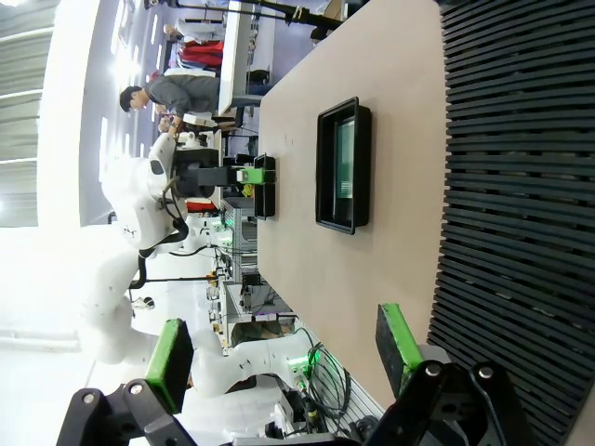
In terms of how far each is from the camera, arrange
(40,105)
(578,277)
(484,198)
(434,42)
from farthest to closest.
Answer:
(40,105)
(434,42)
(484,198)
(578,277)

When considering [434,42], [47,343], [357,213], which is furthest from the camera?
[47,343]

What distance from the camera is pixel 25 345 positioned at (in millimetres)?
3530

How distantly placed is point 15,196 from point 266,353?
4.58 m

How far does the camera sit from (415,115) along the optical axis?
1.179ft

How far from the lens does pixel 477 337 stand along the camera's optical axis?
25.5 cm

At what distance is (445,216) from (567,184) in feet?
0.43

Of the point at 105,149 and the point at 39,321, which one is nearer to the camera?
the point at 39,321

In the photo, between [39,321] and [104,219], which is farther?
[104,219]

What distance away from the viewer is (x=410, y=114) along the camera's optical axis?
366 millimetres

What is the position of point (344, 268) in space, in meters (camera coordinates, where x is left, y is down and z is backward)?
(-0.072, 0.060, -0.547)

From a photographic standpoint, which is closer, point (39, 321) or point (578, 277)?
point (578, 277)

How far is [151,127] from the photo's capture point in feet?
22.85

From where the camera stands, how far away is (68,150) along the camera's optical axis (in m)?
3.55

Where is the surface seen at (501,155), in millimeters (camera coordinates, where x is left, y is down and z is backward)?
(-159, -60, -229)

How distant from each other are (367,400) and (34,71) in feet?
17.04

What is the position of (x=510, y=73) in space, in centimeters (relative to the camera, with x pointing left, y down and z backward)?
(-16.5, -12.4, -20.8)

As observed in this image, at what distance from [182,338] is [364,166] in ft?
1.22

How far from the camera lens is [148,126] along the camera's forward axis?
694.1 cm

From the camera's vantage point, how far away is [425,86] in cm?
33.6

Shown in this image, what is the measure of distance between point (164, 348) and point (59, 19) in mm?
5325

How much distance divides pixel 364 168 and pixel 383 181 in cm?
3.6

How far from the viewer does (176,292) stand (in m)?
2.89
